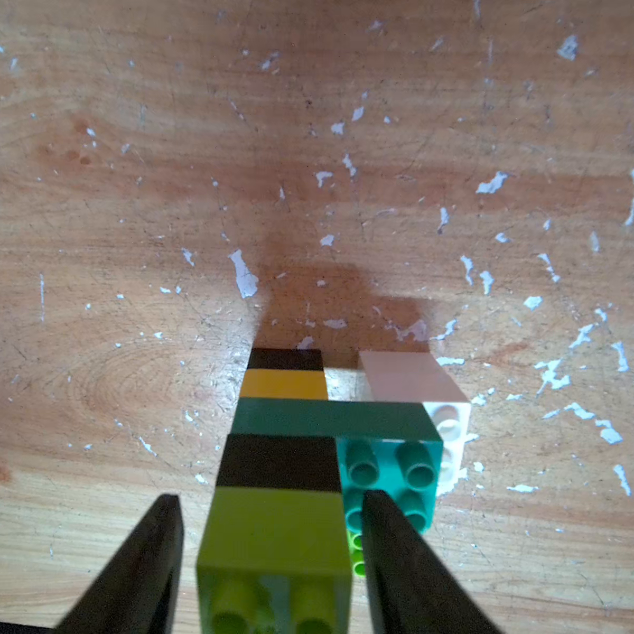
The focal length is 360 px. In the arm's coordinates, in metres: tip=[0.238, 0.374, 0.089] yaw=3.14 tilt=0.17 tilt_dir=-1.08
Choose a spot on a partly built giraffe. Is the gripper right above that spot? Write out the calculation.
Partly built giraffe: pixel (281, 466)
Going straight down, the gripper lands at: (273, 511)
Error right in the image: about 0.002 m
Error up in the image: about 0.011 m
Image right, in the arm's axes = (cos(yaw), sin(yaw)) = (cos(3.14), sin(3.14)) = (-1.000, 0.002)
Image up, in the arm's axes = (-sin(yaw), cos(yaw)) = (-0.002, -1.000)
Move = error right * image right + error up * image up = 0.002 * (-1.000, 0.002) + 0.011 * (-0.002, -1.000) = (-0.002, -0.011) m
Target = tip + move = (0.238, 0.374) + (-0.002, -0.011) = (0.236, 0.363) m
Distance to move = sqrt((-0.002)^2 + (-0.011)^2) = 0.011 m
Lined up (within 0.02 m)? 0.011 < 0.02, so yes
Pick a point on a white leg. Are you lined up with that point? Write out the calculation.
White leg: pixel (412, 378)
Going straight down, the gripper lands at: (273, 511)
Error right in the image: about 0.050 m
Error up in the image: about 0.011 m
Image right, in the arm's axes = (cos(yaw), sin(yaw)) = (cos(3.14), sin(3.14)) = (-1.000, 0.002)
Image up, in the arm's axes = (-sin(yaw), cos(yaw)) = (-0.002, -1.000)
Move = error right * image right + error up * image up = 0.050 * (-1.000, 0.002) + 0.011 * (-0.002, -1.000) = (-0.050, -0.011) m
Target = tip + move = (0.238, 0.374) + (-0.050, -0.011) = (0.188, 0.363) m
Distance to move = sqrt((-0.050)^2 + (-0.011)^2) = 0.051 m
Lined up (within 0.02 m)? 0.051 >= 0.02, so no
